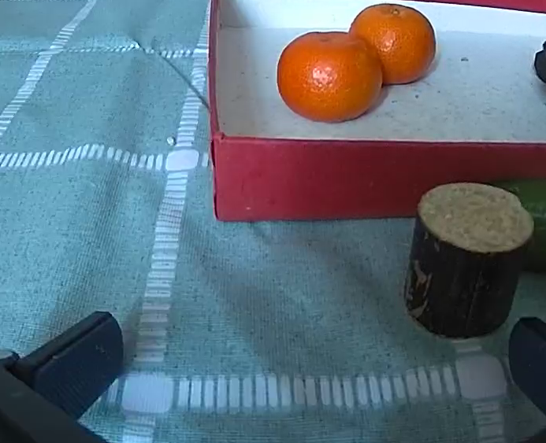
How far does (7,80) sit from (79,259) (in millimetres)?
148

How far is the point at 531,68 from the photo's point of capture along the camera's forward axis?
1.032ft

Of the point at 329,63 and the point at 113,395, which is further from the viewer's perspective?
the point at 329,63

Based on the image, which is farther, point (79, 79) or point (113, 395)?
point (79, 79)

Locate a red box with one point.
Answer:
[411,184]

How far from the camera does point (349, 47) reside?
0.24m

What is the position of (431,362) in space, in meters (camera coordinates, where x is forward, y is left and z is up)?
(0.159, -0.044, -0.040)

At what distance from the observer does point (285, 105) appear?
26.4 centimetres

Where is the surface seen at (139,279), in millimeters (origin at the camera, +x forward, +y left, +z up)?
(181, 42, -18)

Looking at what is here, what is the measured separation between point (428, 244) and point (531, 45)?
252 millimetres

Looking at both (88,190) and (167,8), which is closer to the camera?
(88,190)

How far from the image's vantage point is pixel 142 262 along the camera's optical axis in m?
0.19

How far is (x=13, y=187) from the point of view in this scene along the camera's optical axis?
21.4 cm

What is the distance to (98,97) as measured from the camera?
26.9 centimetres

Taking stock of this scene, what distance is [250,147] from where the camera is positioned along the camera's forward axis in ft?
0.59

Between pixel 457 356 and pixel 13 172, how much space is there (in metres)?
0.18

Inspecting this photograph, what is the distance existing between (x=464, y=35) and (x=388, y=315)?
0.782ft

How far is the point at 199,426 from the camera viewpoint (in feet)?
0.47
